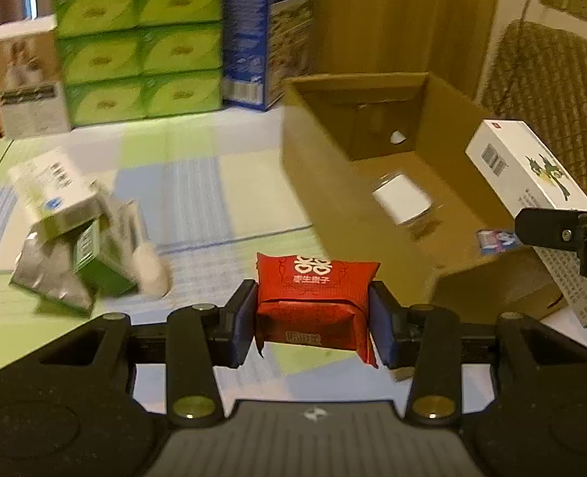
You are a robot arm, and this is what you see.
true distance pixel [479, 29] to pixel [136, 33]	32.3 inches
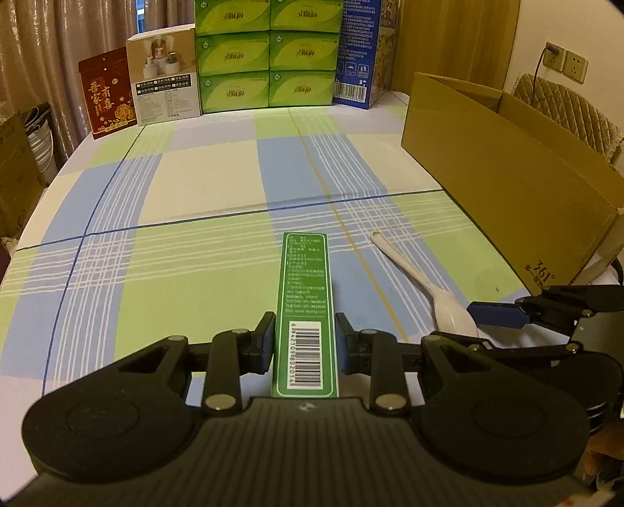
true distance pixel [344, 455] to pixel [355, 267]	8.2 inches
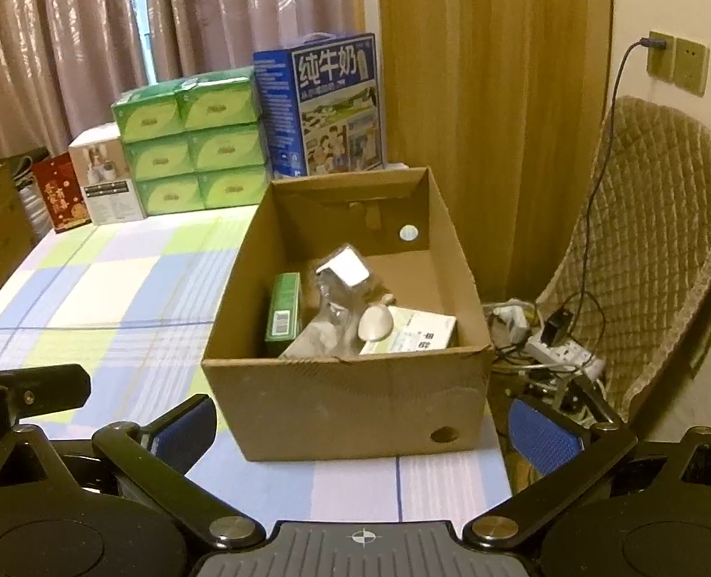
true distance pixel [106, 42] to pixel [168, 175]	43.6 inches
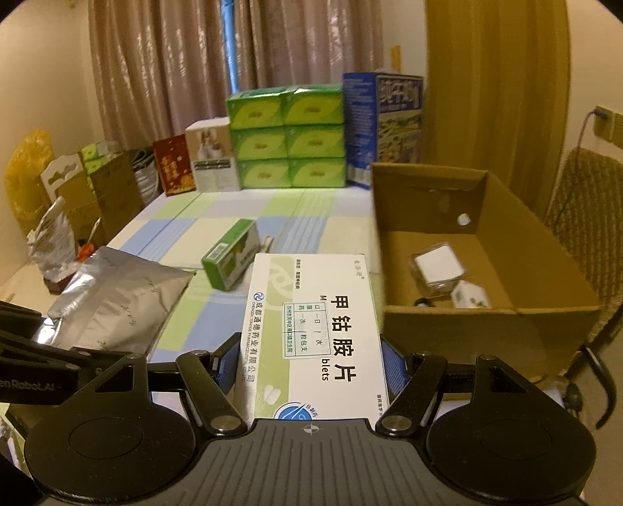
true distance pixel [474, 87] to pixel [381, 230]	20.5 inches
